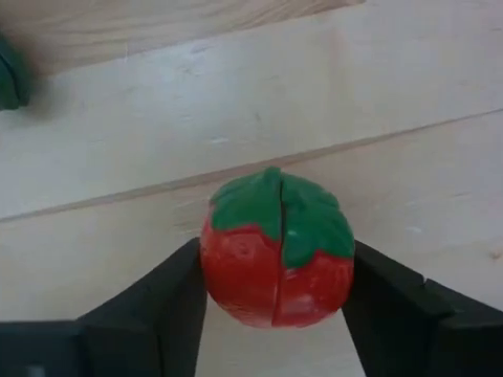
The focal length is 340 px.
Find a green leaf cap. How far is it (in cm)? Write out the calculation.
Position in the image: (310, 222)
Endpoints: (225, 185), (353, 253)
Size in pixels = sqrt((353 - 225)^2 + (253 - 185)^2) = 145 px
True size: about 3.7 cm
Depth = focal length * true size / size in pixels = 340 * 3.7 / 145 = 8.7 cm
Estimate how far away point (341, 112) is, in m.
0.114
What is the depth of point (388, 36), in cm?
11.2
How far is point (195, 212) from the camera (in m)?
0.118
